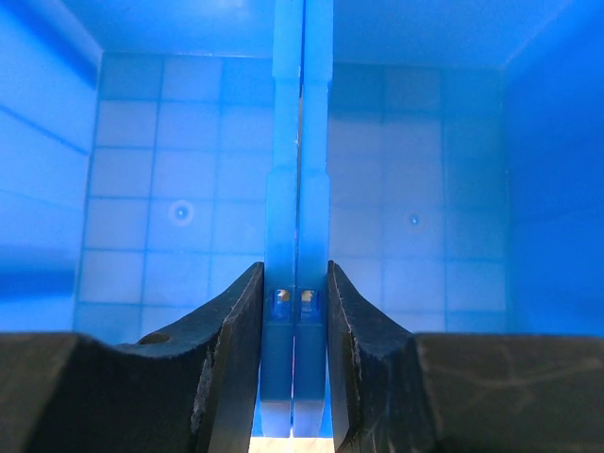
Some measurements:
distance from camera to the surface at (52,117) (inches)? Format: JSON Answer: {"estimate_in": 8.2}
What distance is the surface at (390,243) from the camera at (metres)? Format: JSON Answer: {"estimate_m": 0.244}
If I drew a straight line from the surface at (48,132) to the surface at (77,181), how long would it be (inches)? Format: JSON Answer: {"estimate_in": 1.4}
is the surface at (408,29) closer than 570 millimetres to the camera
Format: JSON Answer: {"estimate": true}
